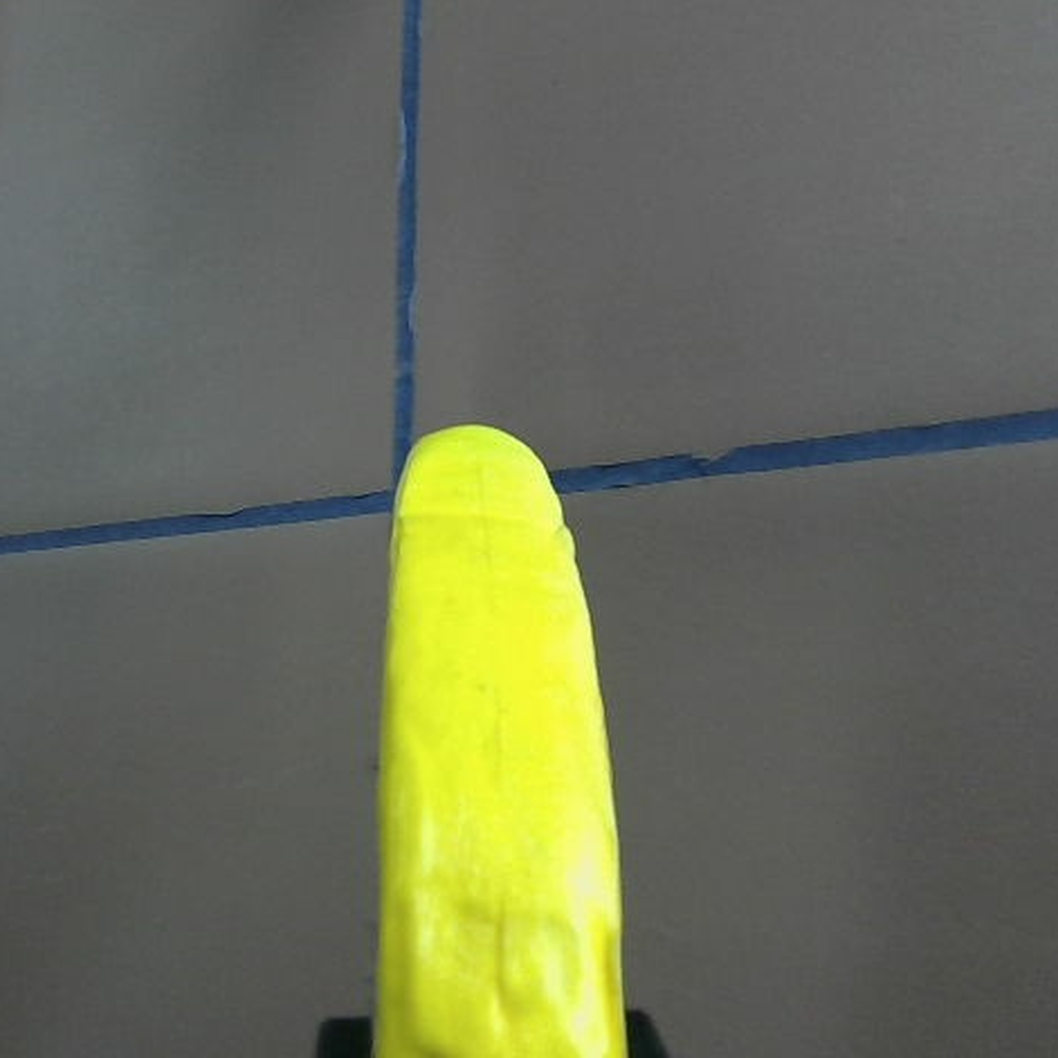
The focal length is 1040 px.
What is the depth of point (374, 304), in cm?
48.5
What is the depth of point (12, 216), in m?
0.644
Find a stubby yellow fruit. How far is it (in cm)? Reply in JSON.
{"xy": [499, 967], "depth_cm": 10.8}
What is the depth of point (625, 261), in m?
0.426
